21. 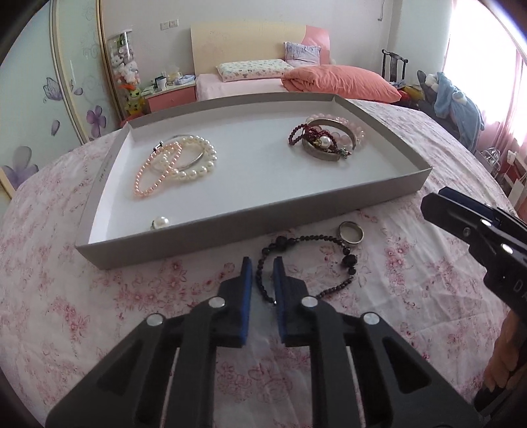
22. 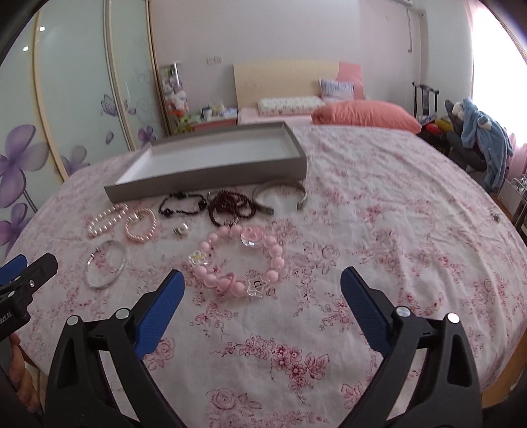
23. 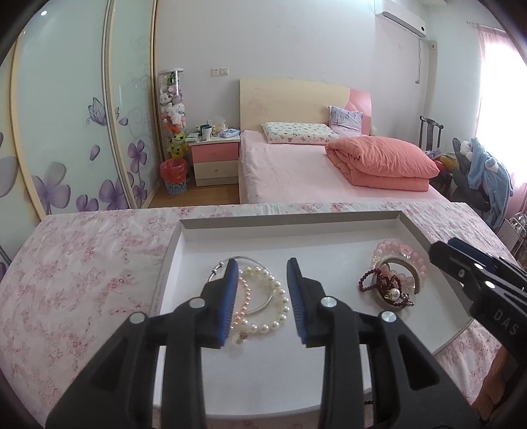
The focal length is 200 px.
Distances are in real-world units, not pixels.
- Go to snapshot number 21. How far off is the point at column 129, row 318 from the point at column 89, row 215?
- 88 mm
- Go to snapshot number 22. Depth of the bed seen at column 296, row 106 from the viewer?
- 1680 mm
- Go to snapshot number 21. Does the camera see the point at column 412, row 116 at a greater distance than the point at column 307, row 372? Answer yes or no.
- yes
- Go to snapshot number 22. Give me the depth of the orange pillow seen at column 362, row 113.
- 1042 mm
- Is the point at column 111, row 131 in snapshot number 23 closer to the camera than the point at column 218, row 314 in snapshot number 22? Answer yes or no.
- no
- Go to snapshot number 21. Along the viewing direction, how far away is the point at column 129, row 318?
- 101 mm
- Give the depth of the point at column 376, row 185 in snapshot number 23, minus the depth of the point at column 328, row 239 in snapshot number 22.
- 857 mm
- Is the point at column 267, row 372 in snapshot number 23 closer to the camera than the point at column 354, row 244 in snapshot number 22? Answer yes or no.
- yes
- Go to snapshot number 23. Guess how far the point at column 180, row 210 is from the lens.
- 313 mm
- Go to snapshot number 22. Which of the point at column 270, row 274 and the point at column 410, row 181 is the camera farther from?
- the point at column 410, row 181
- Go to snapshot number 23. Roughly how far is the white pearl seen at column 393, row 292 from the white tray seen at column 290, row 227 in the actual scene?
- 150 mm
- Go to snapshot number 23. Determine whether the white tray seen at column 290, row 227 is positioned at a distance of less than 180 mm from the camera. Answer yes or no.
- no
